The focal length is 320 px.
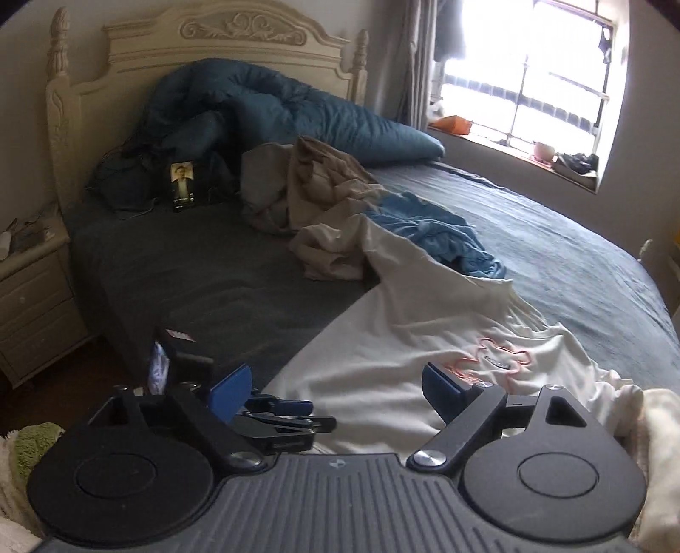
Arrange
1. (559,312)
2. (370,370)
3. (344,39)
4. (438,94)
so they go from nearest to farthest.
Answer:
(370,370)
(559,312)
(344,39)
(438,94)

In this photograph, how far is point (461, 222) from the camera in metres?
0.76

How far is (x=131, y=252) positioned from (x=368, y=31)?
6.766 feet

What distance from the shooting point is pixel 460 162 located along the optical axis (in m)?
2.11

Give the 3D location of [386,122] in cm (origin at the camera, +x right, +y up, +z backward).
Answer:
(22.9, 82.4, -138.3)

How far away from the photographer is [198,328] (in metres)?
0.48

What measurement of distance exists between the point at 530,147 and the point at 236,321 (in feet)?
9.04

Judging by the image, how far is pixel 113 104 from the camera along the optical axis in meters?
0.81

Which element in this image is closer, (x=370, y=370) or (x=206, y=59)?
(x=370, y=370)

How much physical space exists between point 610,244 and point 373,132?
1.27 meters

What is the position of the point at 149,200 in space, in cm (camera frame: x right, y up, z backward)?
(-58.1, 28.3, -82.4)

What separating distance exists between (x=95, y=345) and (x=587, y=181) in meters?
2.96

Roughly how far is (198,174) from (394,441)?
2.895 feet

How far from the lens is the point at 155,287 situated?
1.791ft

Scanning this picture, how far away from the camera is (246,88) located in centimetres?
101.9

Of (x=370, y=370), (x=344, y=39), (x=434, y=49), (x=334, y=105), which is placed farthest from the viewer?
(x=434, y=49)

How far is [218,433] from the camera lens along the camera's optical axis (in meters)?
0.07

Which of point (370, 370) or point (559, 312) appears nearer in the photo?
point (370, 370)

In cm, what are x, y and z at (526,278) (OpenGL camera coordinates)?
(48.1, 3.6, -71.6)

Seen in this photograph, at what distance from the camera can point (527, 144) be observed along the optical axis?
7.088ft

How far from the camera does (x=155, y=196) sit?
0.84 m

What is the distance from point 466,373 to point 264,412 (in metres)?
0.30

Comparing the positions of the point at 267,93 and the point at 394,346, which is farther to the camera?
the point at 267,93
